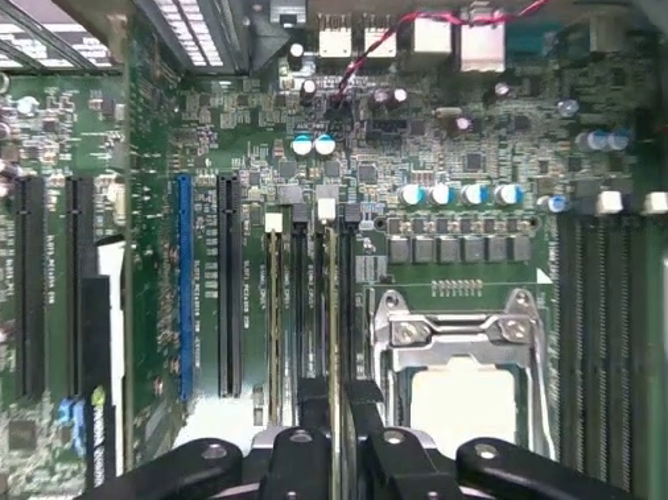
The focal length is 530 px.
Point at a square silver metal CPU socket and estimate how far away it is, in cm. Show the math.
Location: (462, 367)
Endpoints: (374, 374), (544, 372)
Apparent span = √((544 − 374)² + (374 − 372)²) = 170 px
Real span ≈ 7.2 cm
Distance = focal length × real span / apparent span = 530 × 7.2 / 170 = 22.4 cm
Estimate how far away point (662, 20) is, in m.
0.175
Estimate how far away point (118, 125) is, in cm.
21.8
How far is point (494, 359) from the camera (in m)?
0.216
